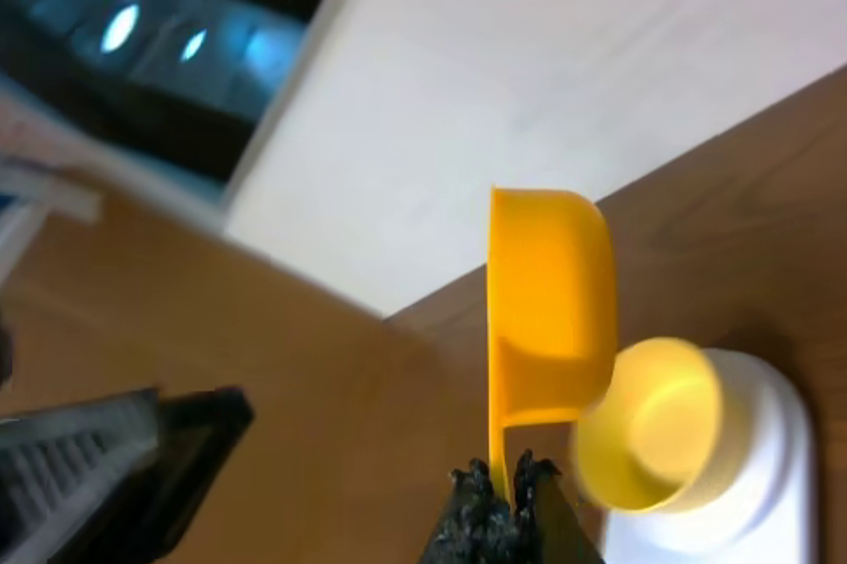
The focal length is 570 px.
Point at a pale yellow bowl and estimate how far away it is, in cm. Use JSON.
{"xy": [662, 437], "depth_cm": 40.4}
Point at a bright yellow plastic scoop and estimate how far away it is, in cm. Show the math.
Position in the image: (550, 261)
Edge pixels: (489, 343), (615, 343)
Size in the image = 615 - 489 = 126 px
Real size ≈ 2.8 cm
Depth = focal length × real size / size in the image = 570 × 2.8 / 126 = 12.7 cm
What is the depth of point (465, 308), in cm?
87.3
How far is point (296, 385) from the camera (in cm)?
102.8
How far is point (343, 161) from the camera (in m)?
0.76
